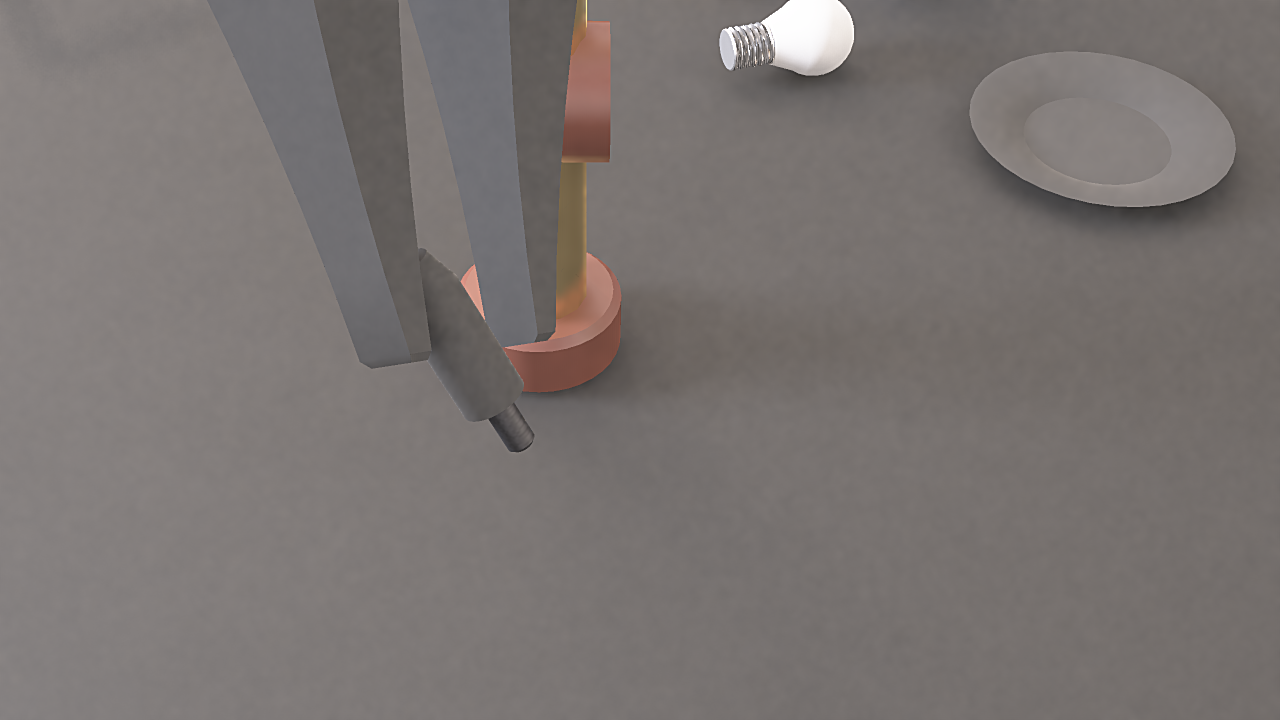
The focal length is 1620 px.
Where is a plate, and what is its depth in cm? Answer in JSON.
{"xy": [1102, 129], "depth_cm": 95.5}
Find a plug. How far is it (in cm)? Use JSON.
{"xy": [471, 356], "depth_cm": 27.8}
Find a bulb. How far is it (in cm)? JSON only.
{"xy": [793, 39], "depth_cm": 96.2}
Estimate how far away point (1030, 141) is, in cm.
94.5
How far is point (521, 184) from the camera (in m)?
0.291
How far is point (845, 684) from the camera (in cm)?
67.6
